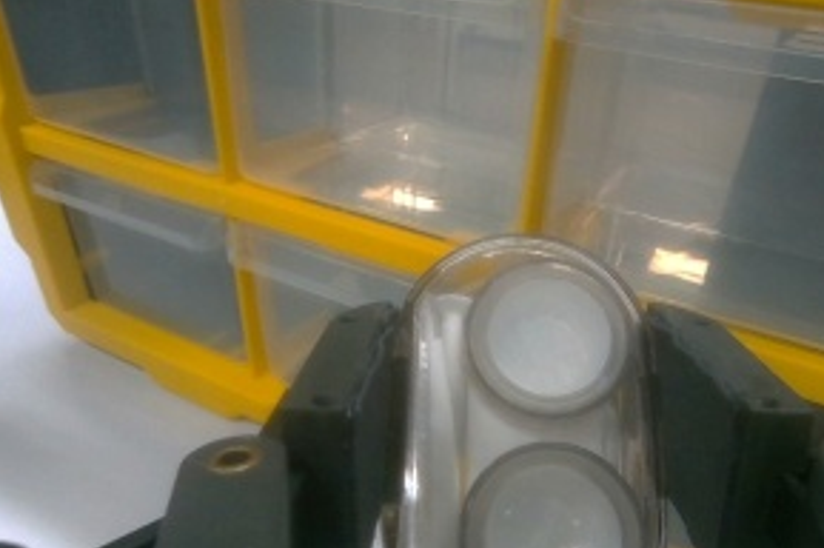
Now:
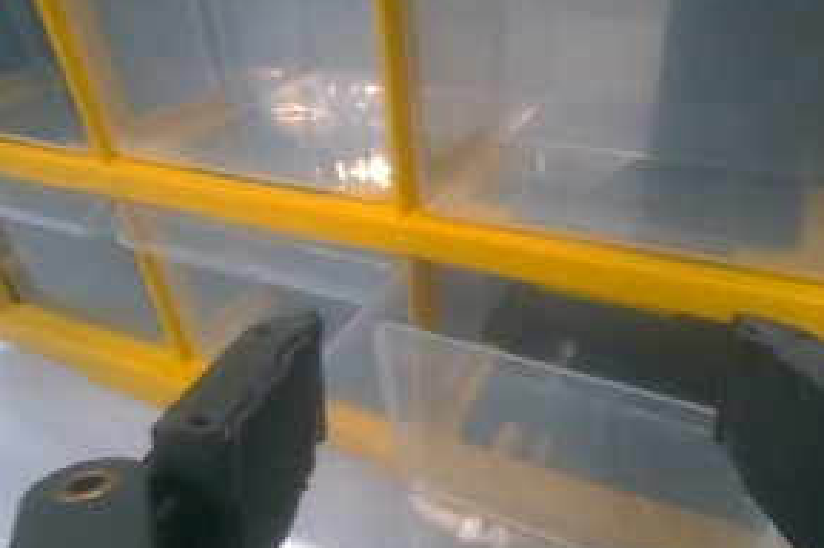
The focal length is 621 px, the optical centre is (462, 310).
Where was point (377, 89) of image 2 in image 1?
[517, 155]
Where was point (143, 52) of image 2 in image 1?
[290, 91]
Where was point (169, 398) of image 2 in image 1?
[237, 409]
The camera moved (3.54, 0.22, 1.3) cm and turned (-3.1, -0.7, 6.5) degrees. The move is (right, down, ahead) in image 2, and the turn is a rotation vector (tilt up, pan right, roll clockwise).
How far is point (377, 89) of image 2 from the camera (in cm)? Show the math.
Same point in image 1: (517, 155)
Lens distortion: small
Corrected for the turn = (517, 155) rotated by (3.1, 0.7, -6.5) degrees = (505, 113)
Parallax in x = 505 - 377 = 128 px
Pixels from centre = 505 - 462 = 43 px
Depth = (focal length * move right - pixels from centre * move ahead) / parallax = (621 * 3.54 - 43 * 1.3) / 128 = (2198.34 - 55.9) / 128 = 2142.44 / 128 = 16.7 cm
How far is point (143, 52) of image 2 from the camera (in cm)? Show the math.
Same point in image 1: (290, 91)
Lens distortion: small
Corrected for the turn = (290, 91) rotated by (3.1, 0.7, -6.5) degrees = (269, 74)
Parallax in x = 269 - 143 = 126 px
Pixels from centre = 269 - 462 = -193 px
Depth = (focal length * move right - pixels from centre * move ahead) / parallax = (621 * 3.54 - (-193) * 1.3) / 126 = (2198.34 - (-250.9)) / 126 = 2449.24 / 126 = 19.4 cm
